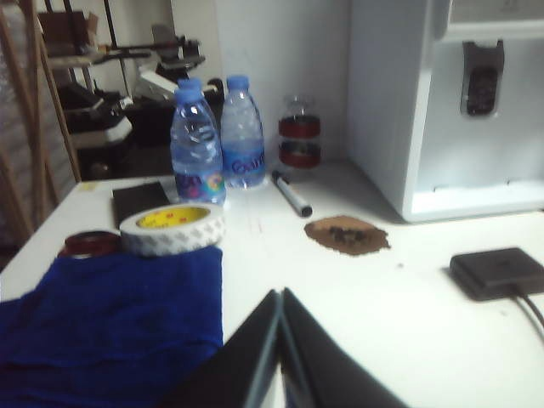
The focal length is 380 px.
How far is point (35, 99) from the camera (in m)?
1.832
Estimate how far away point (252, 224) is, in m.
0.481
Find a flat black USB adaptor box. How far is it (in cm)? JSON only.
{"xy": [498, 272], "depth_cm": 34.5}
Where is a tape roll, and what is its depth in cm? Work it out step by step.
Pixel: (172, 228)
Endpoints: (122, 239), (225, 219)
Size in the image = sqrt((225 - 122)**2 + (239 - 219)**2) = 105 px
Physical size ~ 10.8 cm
Distance = focal length * physical size / size in the image = 380 * 10.8 / 105 = 39.1 cm
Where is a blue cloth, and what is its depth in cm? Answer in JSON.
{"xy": [110, 322], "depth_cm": 32.5}
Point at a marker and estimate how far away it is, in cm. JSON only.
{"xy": [291, 193], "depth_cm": 53.1}
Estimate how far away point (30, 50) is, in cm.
181.6
